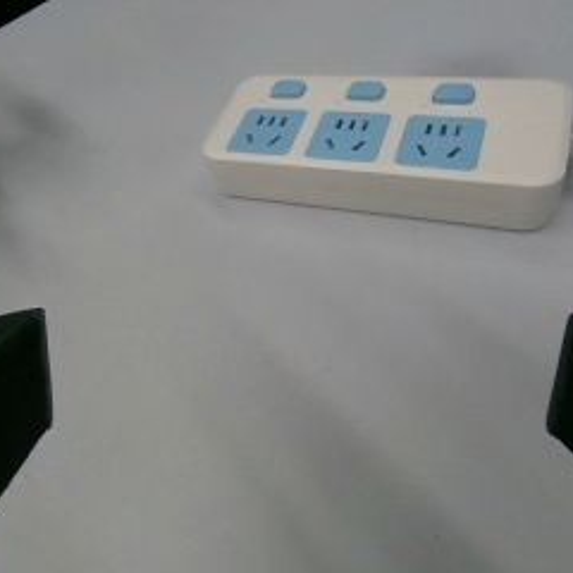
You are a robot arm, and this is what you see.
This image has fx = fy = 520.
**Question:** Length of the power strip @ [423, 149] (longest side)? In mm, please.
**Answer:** Approximately 163 millimeters.

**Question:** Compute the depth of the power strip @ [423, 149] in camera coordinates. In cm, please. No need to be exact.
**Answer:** Approximately 23 centimeters.

